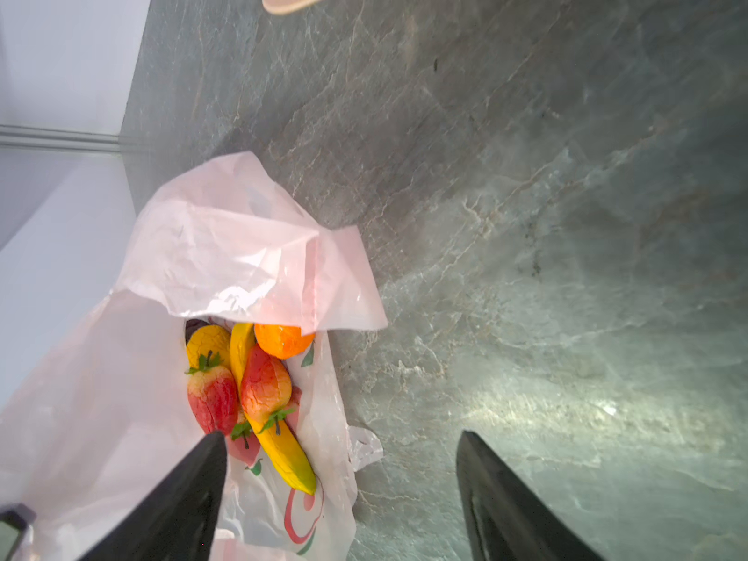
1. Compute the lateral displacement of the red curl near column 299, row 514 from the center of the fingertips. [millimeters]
left 41mm
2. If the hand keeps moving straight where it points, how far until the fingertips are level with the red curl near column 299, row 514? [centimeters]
12.4cm
